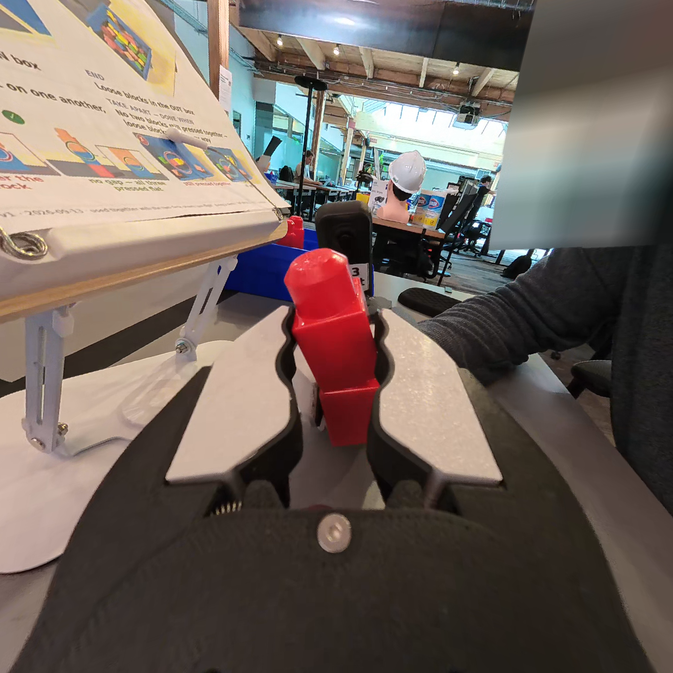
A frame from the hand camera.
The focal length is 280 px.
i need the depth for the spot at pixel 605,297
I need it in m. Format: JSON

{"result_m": 0.365}

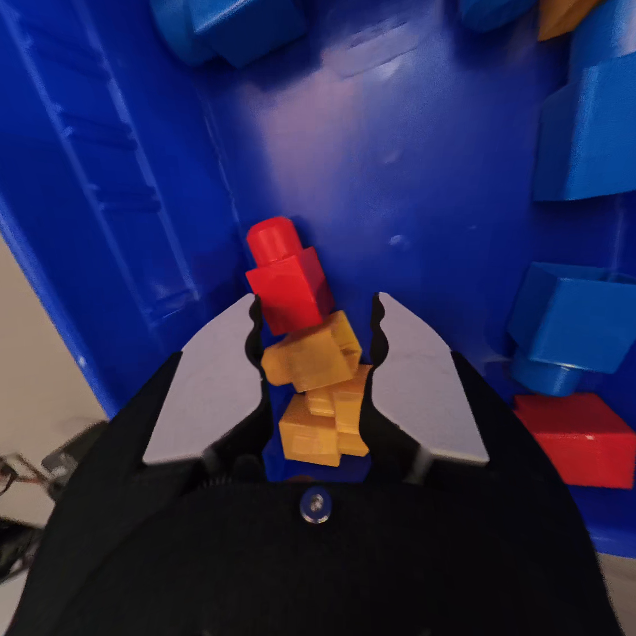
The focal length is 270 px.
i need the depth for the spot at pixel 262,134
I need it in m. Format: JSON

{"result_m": 0.142}

